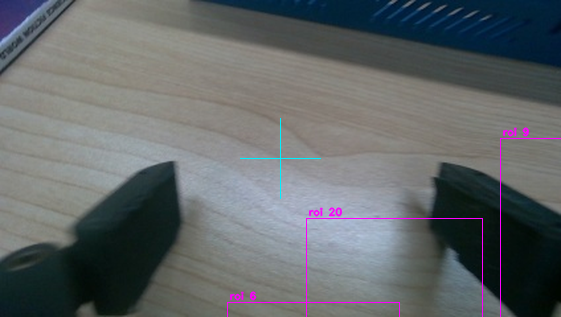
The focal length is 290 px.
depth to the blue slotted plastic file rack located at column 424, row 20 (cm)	12.7
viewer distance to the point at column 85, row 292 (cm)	5.6
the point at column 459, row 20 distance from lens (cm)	12.3
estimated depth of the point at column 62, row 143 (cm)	11.2
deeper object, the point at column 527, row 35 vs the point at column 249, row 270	point at column 527, row 35
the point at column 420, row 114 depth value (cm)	11.8
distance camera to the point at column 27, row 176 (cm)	10.6
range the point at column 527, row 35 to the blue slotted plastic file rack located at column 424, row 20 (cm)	4.1
